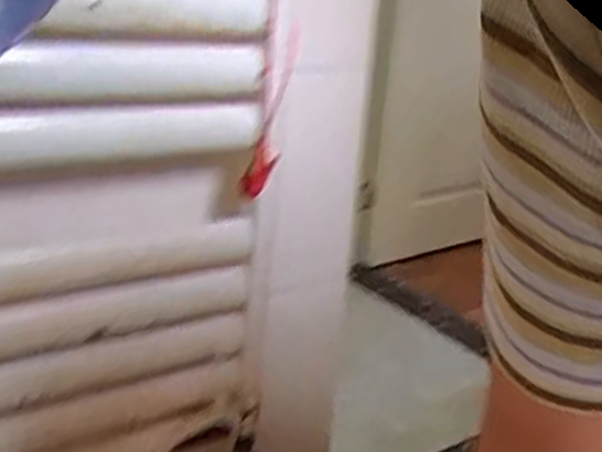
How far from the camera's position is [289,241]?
95.0cm

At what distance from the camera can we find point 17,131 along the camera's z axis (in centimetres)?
70.4

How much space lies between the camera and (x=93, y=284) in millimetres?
812

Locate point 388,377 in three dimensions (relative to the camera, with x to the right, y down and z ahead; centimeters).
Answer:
(25.3, 43.8, 215.6)

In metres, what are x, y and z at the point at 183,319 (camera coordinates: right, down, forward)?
(-0.137, 0.108, 0.869)

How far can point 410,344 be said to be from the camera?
7.344ft

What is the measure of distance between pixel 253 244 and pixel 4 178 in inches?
11.52

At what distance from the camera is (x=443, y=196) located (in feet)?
8.725

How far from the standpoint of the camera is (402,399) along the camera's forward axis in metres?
2.150

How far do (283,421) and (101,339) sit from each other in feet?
1.083

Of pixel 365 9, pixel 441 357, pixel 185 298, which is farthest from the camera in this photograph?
pixel 441 357

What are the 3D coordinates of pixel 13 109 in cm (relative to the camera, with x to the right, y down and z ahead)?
(-26.4, -10.7, 68.8)

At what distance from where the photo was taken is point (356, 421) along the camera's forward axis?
6.785 feet

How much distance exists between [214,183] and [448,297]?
5.293 ft

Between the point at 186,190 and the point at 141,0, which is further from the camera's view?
the point at 186,190

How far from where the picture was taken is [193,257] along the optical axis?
0.872 m

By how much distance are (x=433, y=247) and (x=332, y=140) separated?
178.6cm

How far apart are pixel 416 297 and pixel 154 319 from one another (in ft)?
5.104

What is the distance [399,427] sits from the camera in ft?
6.908

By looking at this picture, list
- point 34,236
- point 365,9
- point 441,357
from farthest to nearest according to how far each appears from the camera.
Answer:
1. point 441,357
2. point 365,9
3. point 34,236

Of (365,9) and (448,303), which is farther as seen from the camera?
(448,303)

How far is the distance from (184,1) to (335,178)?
31.5 cm

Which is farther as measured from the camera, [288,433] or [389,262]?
[389,262]
